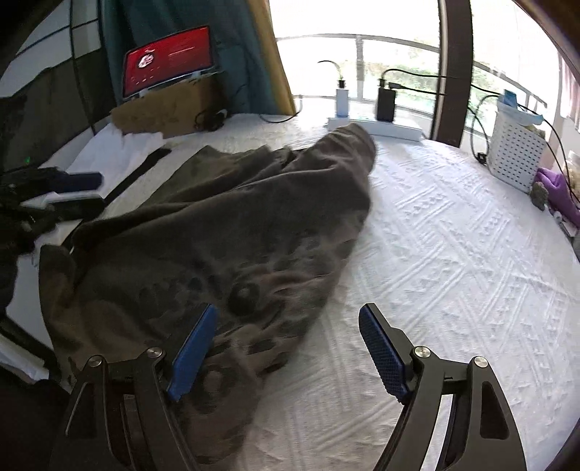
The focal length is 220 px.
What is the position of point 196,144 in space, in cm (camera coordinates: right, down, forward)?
(-18.0, -20.4, 37.9)

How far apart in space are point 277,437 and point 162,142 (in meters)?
0.473

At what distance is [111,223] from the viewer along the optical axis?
0.506 feet

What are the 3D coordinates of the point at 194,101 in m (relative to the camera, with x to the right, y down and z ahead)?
(-0.203, -0.318, 0.377)

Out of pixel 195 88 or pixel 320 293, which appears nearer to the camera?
pixel 320 293

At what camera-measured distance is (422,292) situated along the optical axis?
141 mm

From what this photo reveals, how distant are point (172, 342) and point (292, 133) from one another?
0.391 metres

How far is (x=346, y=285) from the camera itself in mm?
154

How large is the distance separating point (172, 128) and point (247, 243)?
0.446 m

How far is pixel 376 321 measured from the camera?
0.304 ft

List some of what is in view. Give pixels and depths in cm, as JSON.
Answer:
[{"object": "dark garment", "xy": [224, 224], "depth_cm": 16.5}, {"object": "black strap", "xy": [140, 173], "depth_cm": 31.8}, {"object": "power strip", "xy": [377, 128], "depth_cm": 34.6}, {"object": "white bedspread", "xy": [452, 232], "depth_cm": 17.6}]

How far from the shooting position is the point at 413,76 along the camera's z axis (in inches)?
46.18

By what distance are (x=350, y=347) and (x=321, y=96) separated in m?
2.128

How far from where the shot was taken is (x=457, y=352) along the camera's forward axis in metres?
0.104

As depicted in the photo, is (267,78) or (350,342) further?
(267,78)

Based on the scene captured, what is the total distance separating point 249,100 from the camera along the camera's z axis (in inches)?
18.40

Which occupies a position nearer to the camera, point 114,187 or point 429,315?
point 429,315

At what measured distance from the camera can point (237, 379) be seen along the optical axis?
0.105 m
